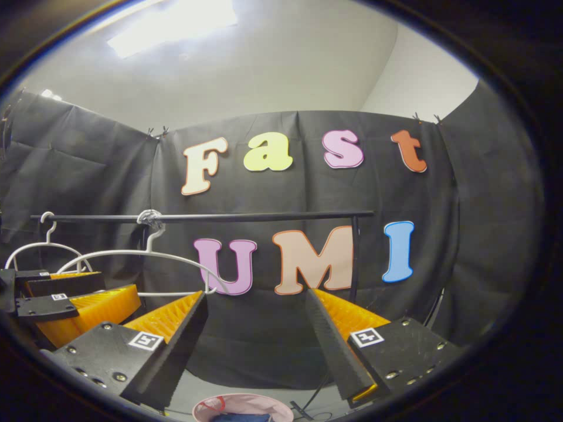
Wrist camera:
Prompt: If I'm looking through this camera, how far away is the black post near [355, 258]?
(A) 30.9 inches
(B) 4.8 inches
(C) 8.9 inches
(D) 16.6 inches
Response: (D) 16.6 inches

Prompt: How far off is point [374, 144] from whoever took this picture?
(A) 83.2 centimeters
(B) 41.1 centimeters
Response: (A) 83.2 centimeters

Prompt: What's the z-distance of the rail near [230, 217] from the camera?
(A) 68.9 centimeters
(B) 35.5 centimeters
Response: (B) 35.5 centimeters

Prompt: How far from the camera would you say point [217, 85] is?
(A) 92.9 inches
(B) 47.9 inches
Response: (B) 47.9 inches

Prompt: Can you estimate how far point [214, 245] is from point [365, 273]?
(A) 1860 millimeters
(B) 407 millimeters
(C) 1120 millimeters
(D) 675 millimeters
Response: (D) 675 millimeters

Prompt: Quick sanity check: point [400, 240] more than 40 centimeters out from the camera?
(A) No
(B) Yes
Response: (B) Yes

